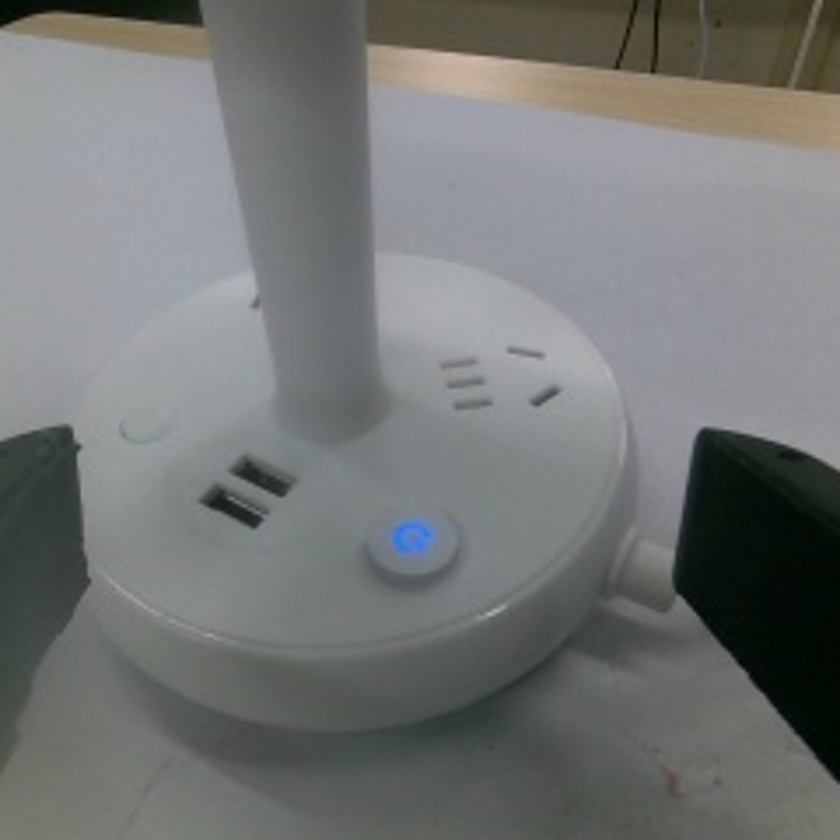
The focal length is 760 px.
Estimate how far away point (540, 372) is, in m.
0.153
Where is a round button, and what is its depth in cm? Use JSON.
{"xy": [411, 533], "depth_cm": 12.6}
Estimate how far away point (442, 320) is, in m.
0.169
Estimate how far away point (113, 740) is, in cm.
13.9
